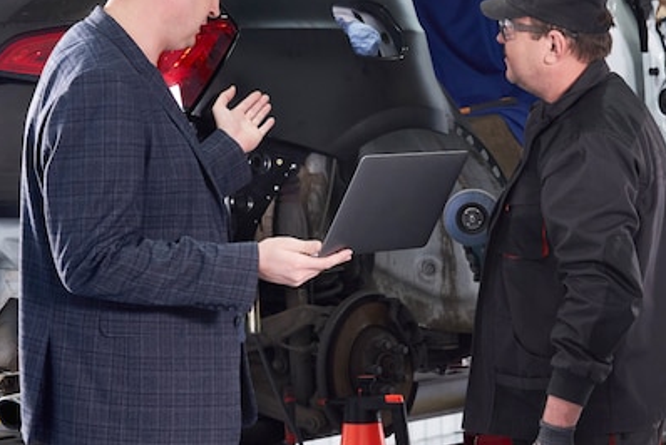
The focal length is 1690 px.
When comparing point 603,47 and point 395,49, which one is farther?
point 395,49

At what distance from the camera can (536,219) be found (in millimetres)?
3424

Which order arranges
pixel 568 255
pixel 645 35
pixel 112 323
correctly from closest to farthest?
pixel 112 323 → pixel 568 255 → pixel 645 35

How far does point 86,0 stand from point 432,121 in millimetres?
1060

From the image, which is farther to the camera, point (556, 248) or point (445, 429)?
point (445, 429)

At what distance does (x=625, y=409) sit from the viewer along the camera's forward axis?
332 centimetres

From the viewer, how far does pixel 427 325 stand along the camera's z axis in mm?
4648

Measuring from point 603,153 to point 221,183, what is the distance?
0.75 m

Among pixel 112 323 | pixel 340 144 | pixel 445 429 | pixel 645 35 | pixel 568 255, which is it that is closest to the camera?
pixel 112 323

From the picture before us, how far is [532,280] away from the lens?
344 centimetres

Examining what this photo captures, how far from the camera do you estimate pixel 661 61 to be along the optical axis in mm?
5181

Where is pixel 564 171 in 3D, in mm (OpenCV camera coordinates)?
(453, -100, 3290)

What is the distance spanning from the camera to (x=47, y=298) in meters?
2.70

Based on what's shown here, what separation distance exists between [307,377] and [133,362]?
1667 millimetres

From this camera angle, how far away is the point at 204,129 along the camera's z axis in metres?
3.96

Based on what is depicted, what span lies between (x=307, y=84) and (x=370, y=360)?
72 centimetres

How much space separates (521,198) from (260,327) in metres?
0.93

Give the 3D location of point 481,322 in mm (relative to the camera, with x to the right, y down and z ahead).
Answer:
(311, 209, 3548)

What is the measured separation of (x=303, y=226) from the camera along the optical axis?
4220 millimetres

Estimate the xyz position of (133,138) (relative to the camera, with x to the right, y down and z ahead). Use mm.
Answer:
(-307, -130, 2599)

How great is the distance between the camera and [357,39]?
4.34m

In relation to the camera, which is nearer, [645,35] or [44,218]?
[44,218]

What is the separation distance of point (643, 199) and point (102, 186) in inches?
48.4
